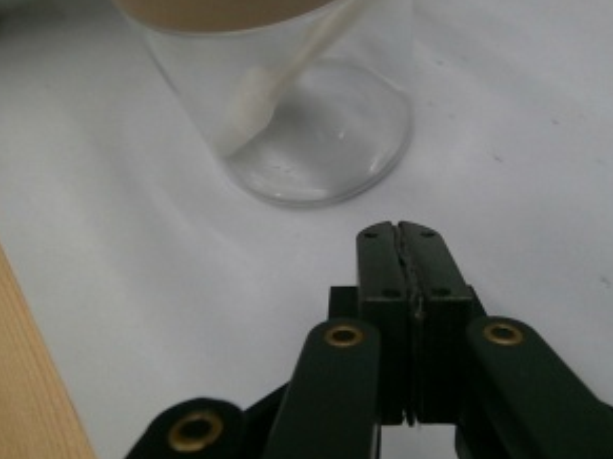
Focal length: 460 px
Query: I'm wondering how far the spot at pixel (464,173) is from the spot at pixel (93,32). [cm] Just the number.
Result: 19.5
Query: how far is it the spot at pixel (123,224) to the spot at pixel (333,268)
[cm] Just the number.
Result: 8.2
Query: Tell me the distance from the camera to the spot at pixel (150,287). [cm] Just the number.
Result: 16.3
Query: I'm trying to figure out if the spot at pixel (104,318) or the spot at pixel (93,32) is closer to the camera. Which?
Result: spot at pixel (104,318)
